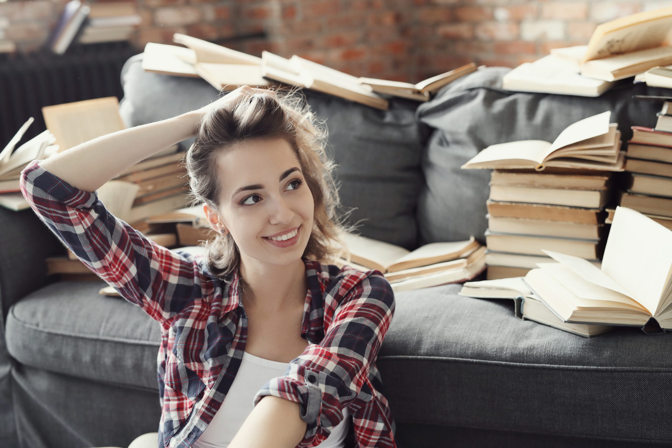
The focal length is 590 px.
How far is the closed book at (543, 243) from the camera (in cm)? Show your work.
Edges: (486, 240), (602, 252)
Physical size ≈ 26.9 cm
Size in the image = sqrt((602 - 486)^2 + (252 - 240)^2) = 117 px
Depth = focal length * physical size / size in the image = 590 * 26.9 / 117 = 135.6 cm
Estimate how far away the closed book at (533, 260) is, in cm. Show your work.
Edges: (486, 257), (599, 267)
Physical size ≈ 27.0 cm
Size in the image = sqrt((599 - 486)^2 + (267 - 257)^2) = 113 px
Depth = focal length * physical size / size in the image = 590 * 27.0 / 113 = 141.0 cm
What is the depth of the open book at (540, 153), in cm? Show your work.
Edges: (461, 165), (616, 163)
Physical size ≈ 32.8 cm
Size in the image = sqrt((616 - 461)^2 + (165 - 163)^2) = 155 px
Depth = focal length * physical size / size in the image = 590 * 32.8 / 155 = 124.9 cm
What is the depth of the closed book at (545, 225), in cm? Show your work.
Edges: (488, 223), (600, 232)
Physical size ≈ 25.7 cm
Size in the image = sqrt((600 - 488)^2 + (232 - 223)^2) = 112 px
Depth = focal length * physical size / size in the image = 590 * 25.7 / 112 = 135.4 cm
